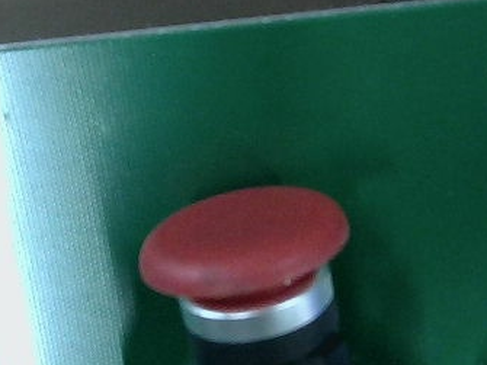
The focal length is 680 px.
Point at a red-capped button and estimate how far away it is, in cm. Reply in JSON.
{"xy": [242, 247], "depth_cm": 12.6}
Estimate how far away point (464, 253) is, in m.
0.145
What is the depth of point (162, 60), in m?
0.137
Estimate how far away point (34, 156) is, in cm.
14.4
